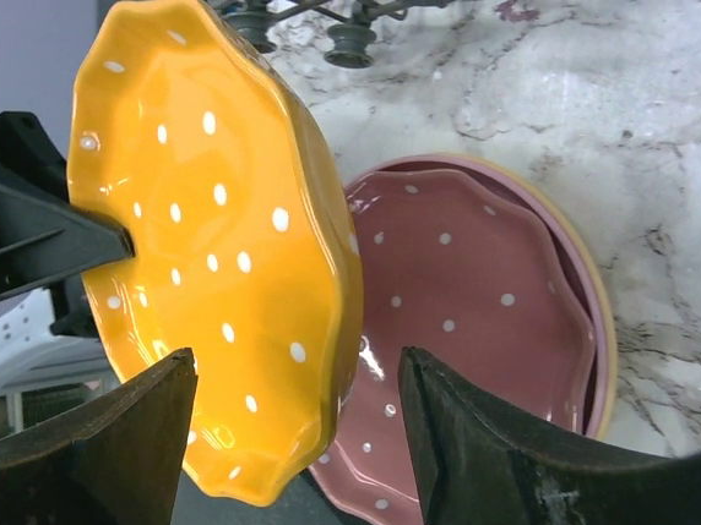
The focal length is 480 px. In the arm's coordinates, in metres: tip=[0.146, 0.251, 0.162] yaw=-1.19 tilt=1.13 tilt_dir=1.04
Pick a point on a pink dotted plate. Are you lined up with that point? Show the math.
Pink dotted plate: at (466, 284)
Where the gripper would land if it went straight down: (321, 356)
Gap right in the picture ≈ -0.026 m (measured parallel to the ground, though from here the point appears right of the landing spot)
Gap up in the picture ≈ 0.018 m
Picture right, in the arm's axes = (cos(yaw), sin(yaw)) = (cos(-1.19), sin(-1.19)) = (0.372, -0.928)
Picture up, in the arm's axes = (-sin(yaw), cos(yaw)) = (0.928, 0.372)
Move = gap right × picture right + gap up × picture up = -0.026 × (0.372, -0.928) + 0.018 × (0.928, 0.372) = (0.007, 0.031) m
New position = tip + move = (0.146, 0.251) + (0.007, 0.031) = (0.153, 0.282) m
Distance to move = √(0.007² + 0.031²) = 0.032 m
Lined up (within 0.02 m)? 0.032 ≥ 0.02, so no
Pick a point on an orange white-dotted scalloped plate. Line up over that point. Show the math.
Orange white-dotted scalloped plate: at (196, 149)
Where the gripper would land if it went straight down: (321, 356)
Gap right in the picture ≈ -0.056 m
Gap up in the picture ≈ 0.074 m
Picture right, in the arm's axes = (cos(yaw), sin(yaw)) = (cos(-1.19), sin(-1.19)) = (0.372, -0.928)
Picture up, in the arm's axes = (-sin(yaw), cos(yaw)) = (0.928, 0.372)
Move = gap right × picture right + gap up × picture up = -0.056 × (0.372, -0.928) + 0.074 × (0.928, 0.372) = (0.048, 0.079) m
New position = tip + move = (0.146, 0.251) + (0.048, 0.079) = (0.194, 0.330) m
Distance to move = √(0.048² + 0.079²) = 0.092 m
Lined up before moving (within 0.02 m)? 0.092 ≥ 0.02, so no
